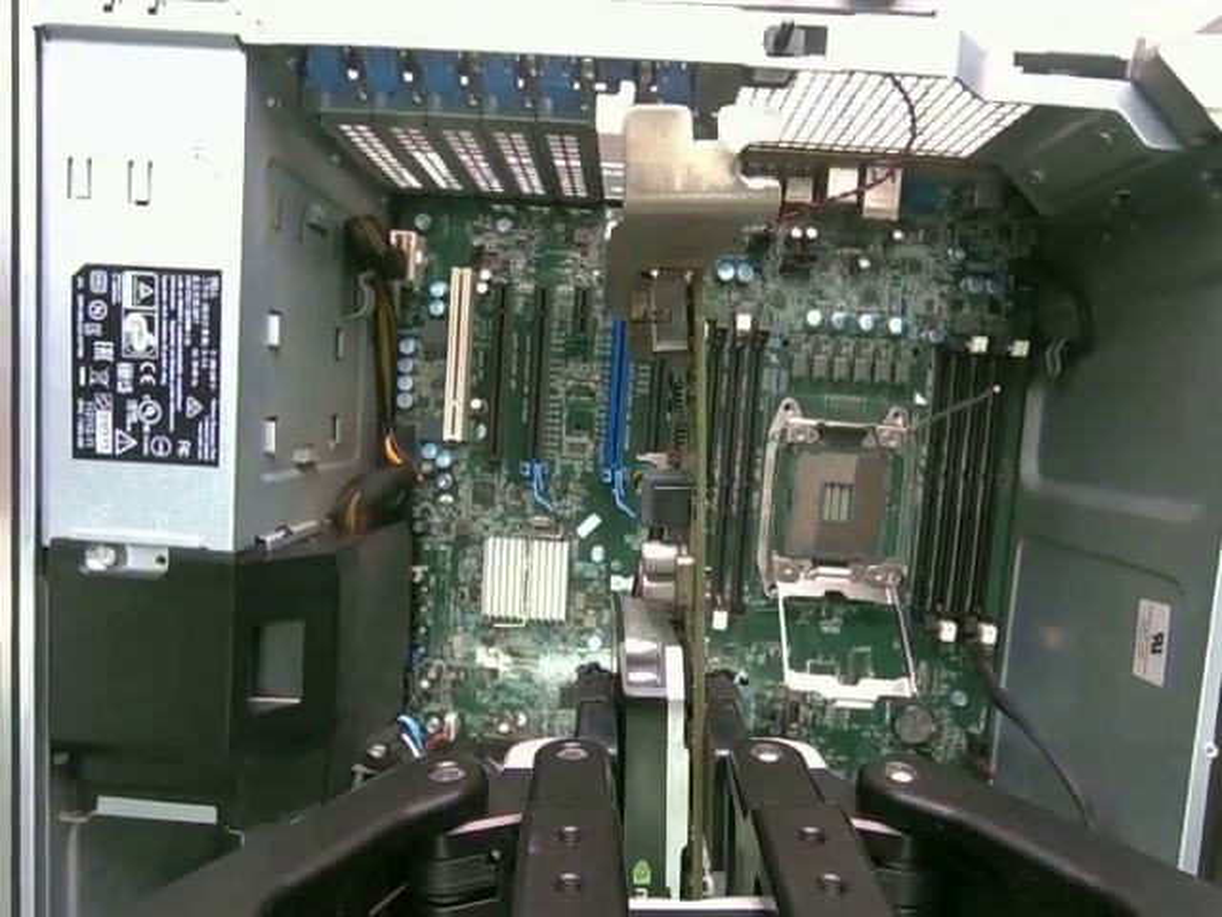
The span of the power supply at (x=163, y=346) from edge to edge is 118 millimeters.
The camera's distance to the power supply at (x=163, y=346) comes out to 247 millimeters.
